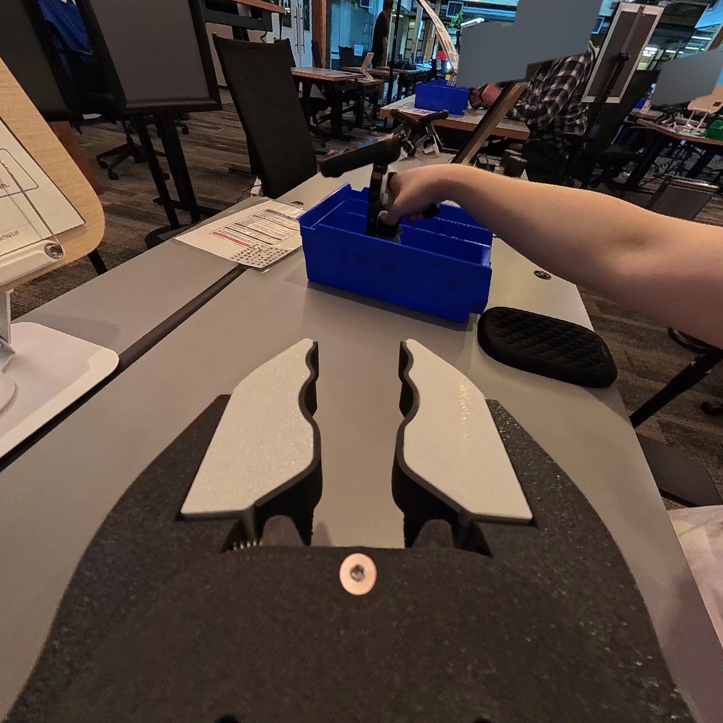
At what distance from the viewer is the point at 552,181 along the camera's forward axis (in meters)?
1.817

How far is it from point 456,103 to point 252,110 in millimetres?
1167

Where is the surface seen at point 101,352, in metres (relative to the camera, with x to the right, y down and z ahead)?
(-0.301, -0.011, 0.352)

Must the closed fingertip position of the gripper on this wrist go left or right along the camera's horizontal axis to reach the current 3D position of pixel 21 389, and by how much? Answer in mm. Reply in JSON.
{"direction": "left", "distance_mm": 342}

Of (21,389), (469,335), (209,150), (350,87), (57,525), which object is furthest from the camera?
(350,87)

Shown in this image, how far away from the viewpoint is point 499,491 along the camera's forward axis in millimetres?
67

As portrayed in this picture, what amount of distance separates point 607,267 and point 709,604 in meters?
0.313

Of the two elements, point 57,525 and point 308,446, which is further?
point 57,525

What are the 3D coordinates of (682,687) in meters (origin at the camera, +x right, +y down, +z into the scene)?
(0.217, 0.221, 0.205)

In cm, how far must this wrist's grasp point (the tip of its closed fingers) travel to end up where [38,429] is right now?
34.0

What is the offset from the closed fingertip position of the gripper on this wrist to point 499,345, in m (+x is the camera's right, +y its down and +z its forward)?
(0.190, -0.014, 0.271)

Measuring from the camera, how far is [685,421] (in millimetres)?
1344

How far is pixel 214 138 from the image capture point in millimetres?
3950

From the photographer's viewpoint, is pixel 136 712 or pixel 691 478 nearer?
pixel 136 712

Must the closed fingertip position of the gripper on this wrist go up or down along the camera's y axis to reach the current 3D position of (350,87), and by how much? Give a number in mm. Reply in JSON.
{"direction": "up", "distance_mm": 3568}

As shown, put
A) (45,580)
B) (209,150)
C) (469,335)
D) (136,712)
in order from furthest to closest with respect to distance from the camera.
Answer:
1. (209,150)
2. (469,335)
3. (45,580)
4. (136,712)

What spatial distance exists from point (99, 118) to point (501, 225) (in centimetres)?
580.3

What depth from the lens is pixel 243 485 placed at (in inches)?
2.63

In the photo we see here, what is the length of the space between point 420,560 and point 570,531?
33 millimetres

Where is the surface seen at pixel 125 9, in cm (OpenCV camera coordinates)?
(-43.9, -65.7, 56.6)

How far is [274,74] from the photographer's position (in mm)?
1073

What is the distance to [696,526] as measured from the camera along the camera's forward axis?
313mm

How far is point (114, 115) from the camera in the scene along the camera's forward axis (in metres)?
2.411

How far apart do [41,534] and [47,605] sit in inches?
2.03

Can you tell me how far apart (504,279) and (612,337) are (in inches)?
64.61

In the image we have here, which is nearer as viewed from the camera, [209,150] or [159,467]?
[159,467]

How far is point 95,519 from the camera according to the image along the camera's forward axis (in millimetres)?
237
